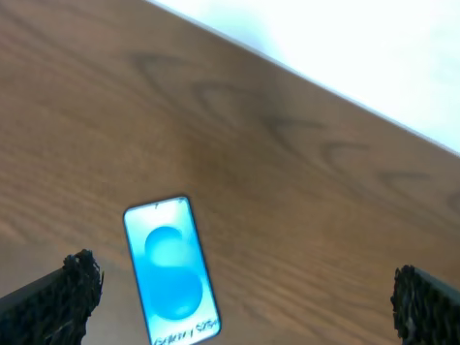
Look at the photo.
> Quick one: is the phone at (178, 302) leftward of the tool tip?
Yep
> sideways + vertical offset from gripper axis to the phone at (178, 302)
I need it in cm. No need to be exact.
7 cm left, 20 cm down.
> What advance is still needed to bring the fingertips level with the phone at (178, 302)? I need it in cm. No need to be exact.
17 cm forward.
